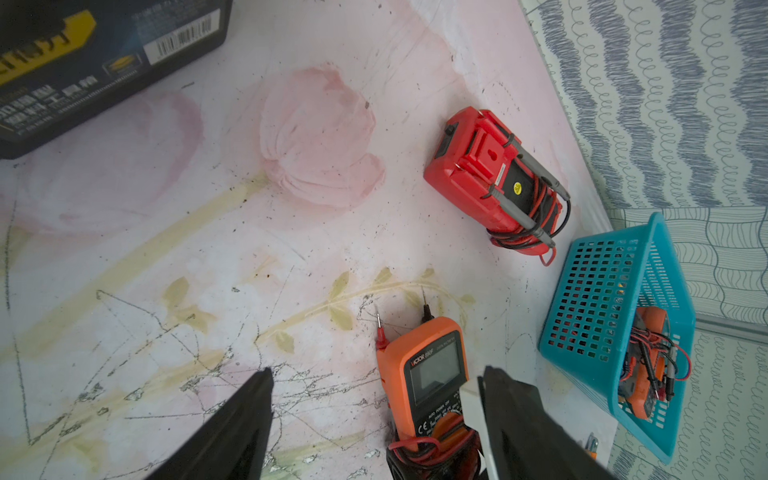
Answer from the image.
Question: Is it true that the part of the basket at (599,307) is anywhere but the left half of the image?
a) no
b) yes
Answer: b)

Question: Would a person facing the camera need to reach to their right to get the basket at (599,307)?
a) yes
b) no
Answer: b)

